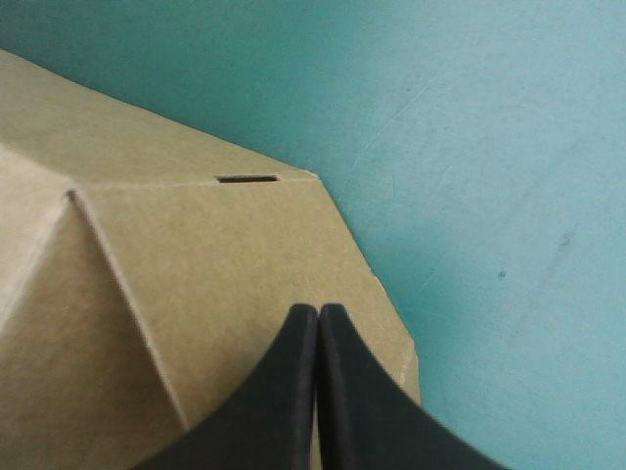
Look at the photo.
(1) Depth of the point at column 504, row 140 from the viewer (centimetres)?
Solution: 27.1 cm
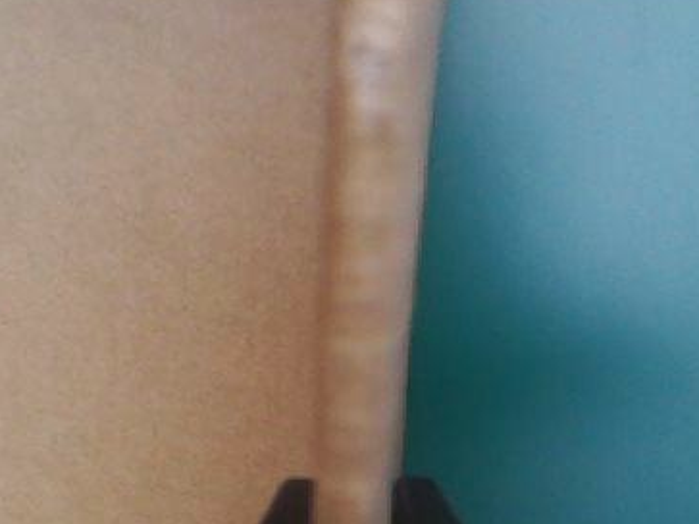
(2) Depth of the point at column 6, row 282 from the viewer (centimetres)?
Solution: 17.5 cm
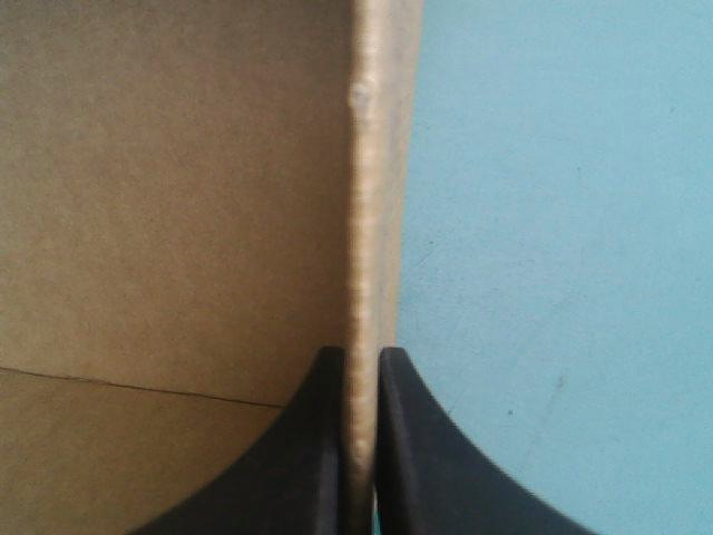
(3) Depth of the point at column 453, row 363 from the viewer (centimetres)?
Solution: 34.8 cm
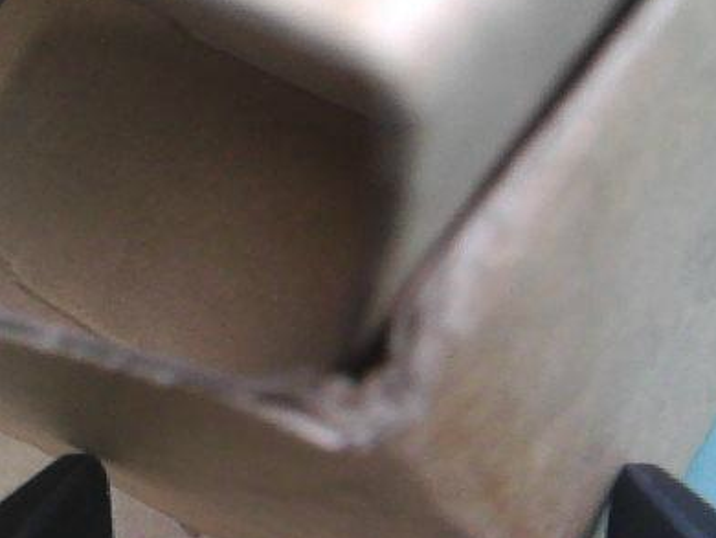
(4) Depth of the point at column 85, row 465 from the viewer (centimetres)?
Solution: 11.2 cm
